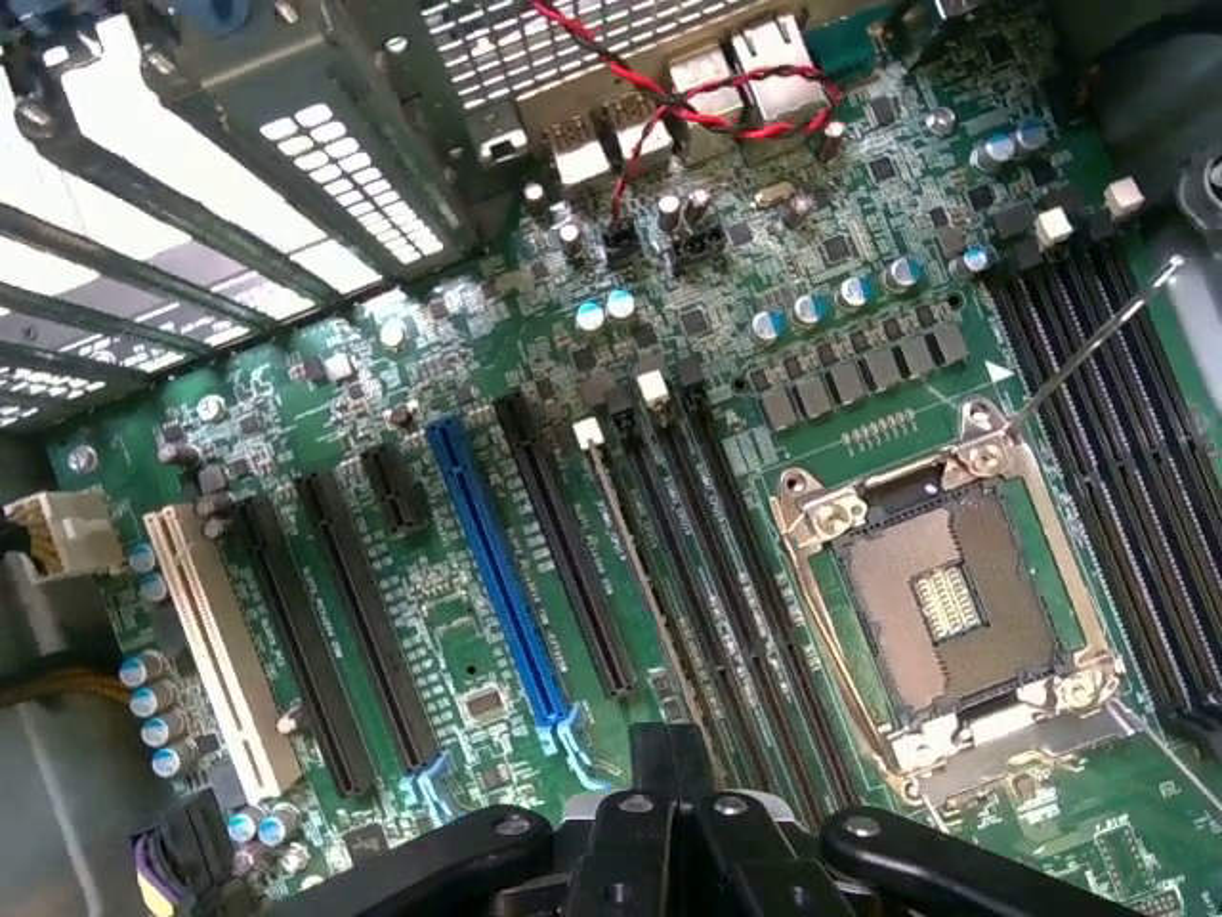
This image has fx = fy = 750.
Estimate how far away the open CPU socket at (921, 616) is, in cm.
21.7
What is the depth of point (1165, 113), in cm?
19.4
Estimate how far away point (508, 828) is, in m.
0.092
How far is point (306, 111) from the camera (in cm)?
12.6
